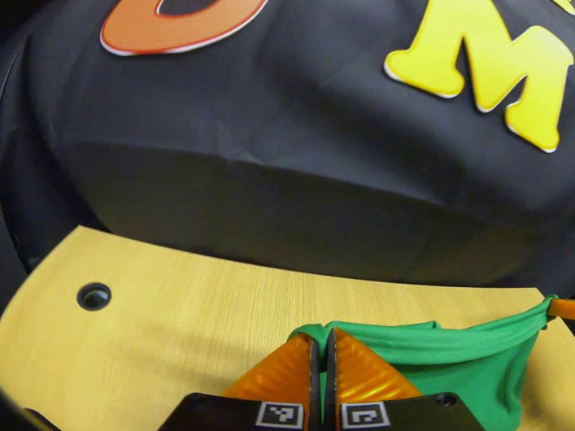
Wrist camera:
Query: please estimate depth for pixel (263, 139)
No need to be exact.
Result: 28cm
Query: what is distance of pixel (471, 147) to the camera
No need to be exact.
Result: 28cm
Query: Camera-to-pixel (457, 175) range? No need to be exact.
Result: 30cm
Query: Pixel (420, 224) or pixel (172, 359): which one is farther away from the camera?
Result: pixel (420, 224)
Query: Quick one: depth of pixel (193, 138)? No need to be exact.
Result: 27cm
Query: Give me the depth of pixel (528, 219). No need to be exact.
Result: 31cm
